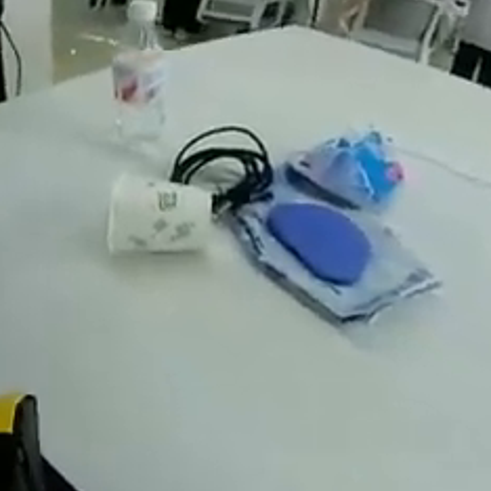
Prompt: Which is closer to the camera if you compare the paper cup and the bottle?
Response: paper cup

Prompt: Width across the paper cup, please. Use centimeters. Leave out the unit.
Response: 5.7

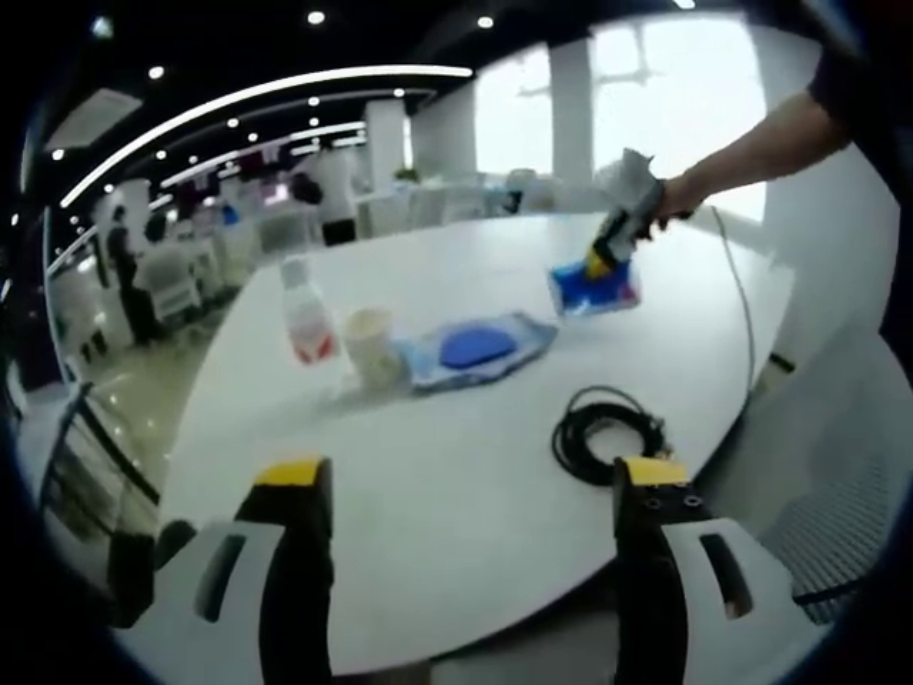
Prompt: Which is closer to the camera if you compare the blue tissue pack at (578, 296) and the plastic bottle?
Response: plastic bottle

